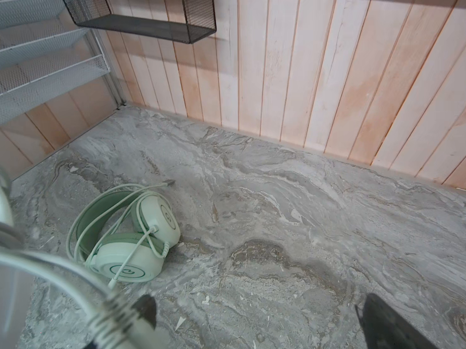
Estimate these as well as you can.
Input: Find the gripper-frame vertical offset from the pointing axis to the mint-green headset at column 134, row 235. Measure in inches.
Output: Down 5.1in.
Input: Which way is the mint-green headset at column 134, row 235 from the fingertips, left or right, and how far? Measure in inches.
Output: Left 7.5in.
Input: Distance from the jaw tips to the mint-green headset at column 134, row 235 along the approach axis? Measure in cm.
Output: 20.5cm.
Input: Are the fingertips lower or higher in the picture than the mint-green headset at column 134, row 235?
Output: Lower.
